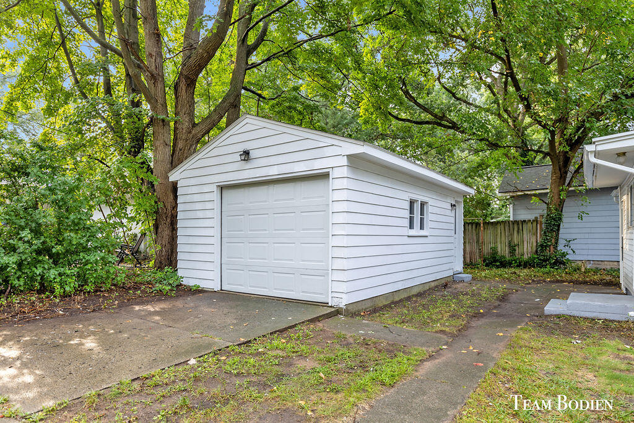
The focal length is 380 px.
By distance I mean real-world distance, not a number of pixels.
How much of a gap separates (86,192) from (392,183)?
592 centimetres

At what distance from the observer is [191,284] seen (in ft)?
26.1

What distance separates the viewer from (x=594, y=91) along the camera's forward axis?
9.68m

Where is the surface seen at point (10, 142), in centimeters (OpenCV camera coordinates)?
(-552, -125, 689)

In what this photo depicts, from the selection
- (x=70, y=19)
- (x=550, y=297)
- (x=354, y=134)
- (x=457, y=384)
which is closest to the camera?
(x=457, y=384)

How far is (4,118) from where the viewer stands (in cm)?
1237

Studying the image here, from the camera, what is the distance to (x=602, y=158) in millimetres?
6180

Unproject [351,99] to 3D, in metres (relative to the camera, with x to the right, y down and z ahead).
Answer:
(1.17, -3.80, 13.01)

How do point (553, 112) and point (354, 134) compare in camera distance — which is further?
point (354, 134)

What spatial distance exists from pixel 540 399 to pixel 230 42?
1303 cm

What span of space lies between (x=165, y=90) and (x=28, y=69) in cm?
584

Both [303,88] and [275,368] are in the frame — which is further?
[303,88]

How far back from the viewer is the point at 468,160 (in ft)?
62.1

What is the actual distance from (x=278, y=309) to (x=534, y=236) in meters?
10.6

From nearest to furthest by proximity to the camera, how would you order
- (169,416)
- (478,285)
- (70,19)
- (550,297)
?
(169,416) → (550,297) → (478,285) → (70,19)

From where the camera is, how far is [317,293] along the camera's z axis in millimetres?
6234

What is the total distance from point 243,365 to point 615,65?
37.9ft

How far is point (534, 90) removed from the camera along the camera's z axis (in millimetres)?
10750

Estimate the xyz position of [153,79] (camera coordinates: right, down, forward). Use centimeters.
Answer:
(-381, -307, 891)

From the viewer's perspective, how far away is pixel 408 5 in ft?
31.5

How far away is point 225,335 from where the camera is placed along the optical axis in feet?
15.1

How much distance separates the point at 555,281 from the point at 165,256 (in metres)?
10.1

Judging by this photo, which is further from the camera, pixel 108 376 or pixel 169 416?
pixel 108 376
